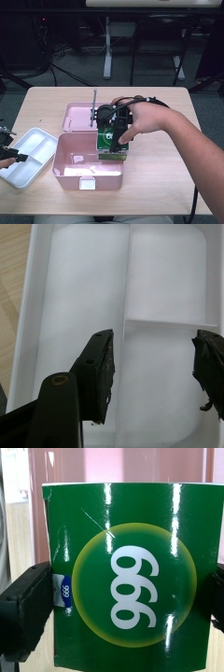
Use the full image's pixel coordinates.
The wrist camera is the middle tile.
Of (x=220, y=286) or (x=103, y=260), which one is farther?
(x=103, y=260)

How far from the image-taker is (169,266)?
0.615ft

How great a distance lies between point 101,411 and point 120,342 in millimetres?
103

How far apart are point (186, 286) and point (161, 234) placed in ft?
0.184

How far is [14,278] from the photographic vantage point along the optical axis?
0.644 feet

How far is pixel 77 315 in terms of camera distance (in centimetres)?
18.8

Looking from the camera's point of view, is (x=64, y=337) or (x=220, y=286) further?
(x=64, y=337)

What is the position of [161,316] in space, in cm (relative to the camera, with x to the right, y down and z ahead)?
(4.6, -1.8, 18.2)

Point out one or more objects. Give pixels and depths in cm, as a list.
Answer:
- white tray (28,317): 16.8 cm

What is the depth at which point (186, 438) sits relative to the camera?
16.8cm

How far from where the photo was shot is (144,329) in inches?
7.18

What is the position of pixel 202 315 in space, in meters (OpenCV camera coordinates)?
(0.084, -0.019, 0.180)

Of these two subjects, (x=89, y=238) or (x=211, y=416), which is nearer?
(x=211, y=416)

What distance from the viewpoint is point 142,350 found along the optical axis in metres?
0.180

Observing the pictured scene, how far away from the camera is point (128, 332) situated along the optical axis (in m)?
0.183

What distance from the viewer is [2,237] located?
202 mm

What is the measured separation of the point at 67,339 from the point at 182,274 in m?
0.122
